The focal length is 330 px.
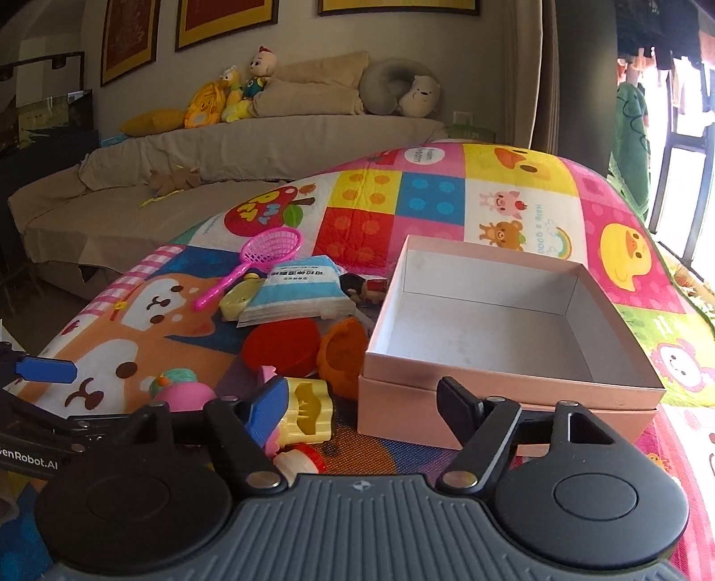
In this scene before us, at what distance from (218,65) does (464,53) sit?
1173 millimetres

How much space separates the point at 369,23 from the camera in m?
1.022

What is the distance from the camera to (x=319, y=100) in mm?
1089

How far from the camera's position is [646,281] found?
0.382 m

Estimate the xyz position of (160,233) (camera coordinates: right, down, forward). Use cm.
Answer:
(-55.4, -18.9, 78.8)

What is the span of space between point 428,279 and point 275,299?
16.1cm

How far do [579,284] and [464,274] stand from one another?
126mm

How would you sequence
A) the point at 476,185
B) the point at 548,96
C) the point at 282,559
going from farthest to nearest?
the point at 548,96
the point at 476,185
the point at 282,559

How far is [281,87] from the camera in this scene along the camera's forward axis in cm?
112.1

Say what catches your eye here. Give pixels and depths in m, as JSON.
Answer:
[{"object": "open pink cardboard box", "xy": [505, 357], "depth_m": 0.264}]

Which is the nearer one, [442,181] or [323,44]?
[442,181]

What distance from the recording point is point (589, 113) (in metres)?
0.748

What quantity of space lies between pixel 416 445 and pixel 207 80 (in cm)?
185.1

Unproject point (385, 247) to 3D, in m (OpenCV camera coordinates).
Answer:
(0.032, -0.071, 0.429)

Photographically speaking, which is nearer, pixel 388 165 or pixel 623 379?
pixel 623 379

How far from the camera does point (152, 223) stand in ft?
2.823

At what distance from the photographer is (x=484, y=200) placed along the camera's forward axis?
45.1 cm

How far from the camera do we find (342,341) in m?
0.226
